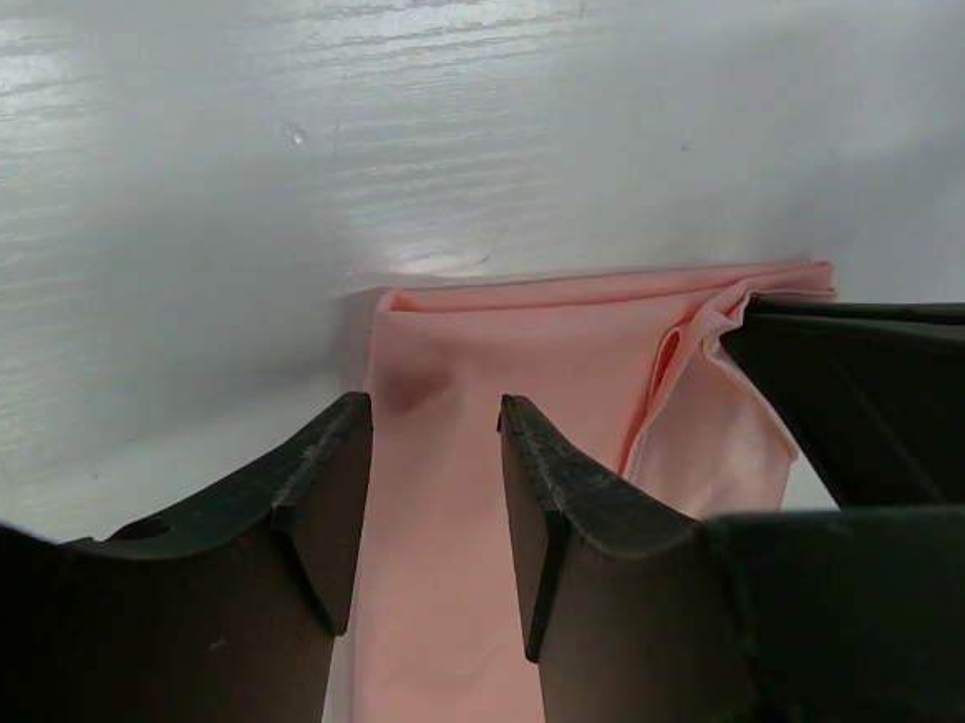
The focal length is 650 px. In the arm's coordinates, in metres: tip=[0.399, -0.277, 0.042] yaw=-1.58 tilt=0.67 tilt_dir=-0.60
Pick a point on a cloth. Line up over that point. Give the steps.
Cloth: at (619, 359)
Where the gripper would land: (399, 366)
Error right in the picture ≈ 0.071 m
Error up in the picture ≈ -0.010 m
Picture right, in the arm's axes = (cos(yaw), sin(yaw)) = (cos(-1.58), sin(-1.58)) = (-0.009, -1.000)
Picture up, in the arm's axes = (-sin(yaw), cos(yaw)) = (1.000, -0.009)
Move = error right × picture right + error up × picture up = 0.071 × (-0.009, -1.000) + (-0.010) × (1.000, -0.009) = (-0.011, -0.071) m
Target = tip + move = (0.399, -0.277) + (-0.011, -0.071) = (0.388, -0.348) m
Distance to move = √((-0.011)² + (-0.071)²) = 0.072 m
Lined up to begin with (within 0.02 m)? 0.072 ≥ 0.02, so no
